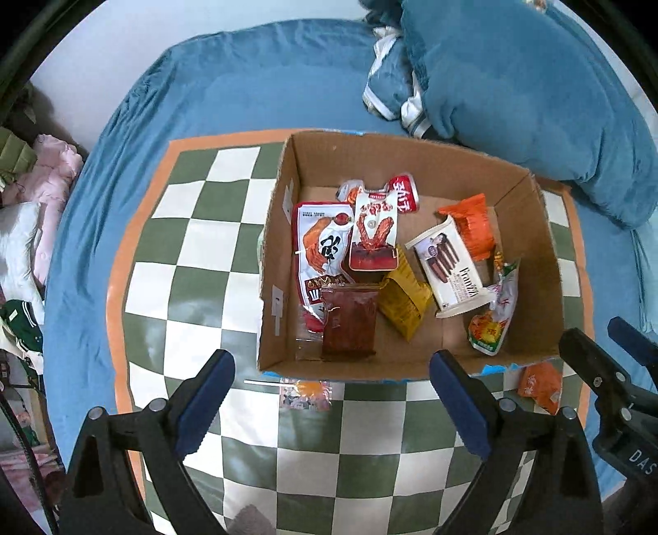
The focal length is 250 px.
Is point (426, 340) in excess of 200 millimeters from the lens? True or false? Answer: True.
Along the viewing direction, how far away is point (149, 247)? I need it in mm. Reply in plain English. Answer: Along the camera's viewing axis, point (149, 247) is 307 millimeters out.
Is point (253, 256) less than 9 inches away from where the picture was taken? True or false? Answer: False.
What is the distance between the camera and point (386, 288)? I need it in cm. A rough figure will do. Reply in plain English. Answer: The distance from the camera to point (386, 288) is 29 centimeters.
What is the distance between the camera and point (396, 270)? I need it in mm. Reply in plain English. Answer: Point (396, 270) has a depth from the camera of 287 millimeters.
